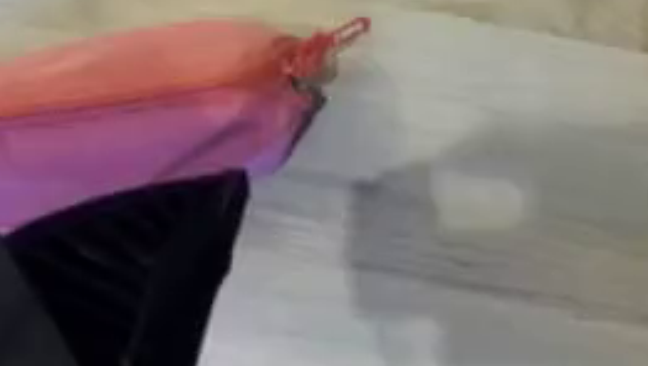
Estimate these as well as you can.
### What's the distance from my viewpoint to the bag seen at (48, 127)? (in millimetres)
About 404 millimetres

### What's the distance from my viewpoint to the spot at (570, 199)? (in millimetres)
About 449 millimetres

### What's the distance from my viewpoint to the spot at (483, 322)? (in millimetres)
About 453 millimetres

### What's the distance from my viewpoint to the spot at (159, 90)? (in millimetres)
About 399 millimetres

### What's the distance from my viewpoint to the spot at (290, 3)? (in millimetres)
About 469 millimetres

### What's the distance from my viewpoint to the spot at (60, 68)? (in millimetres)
About 417 millimetres

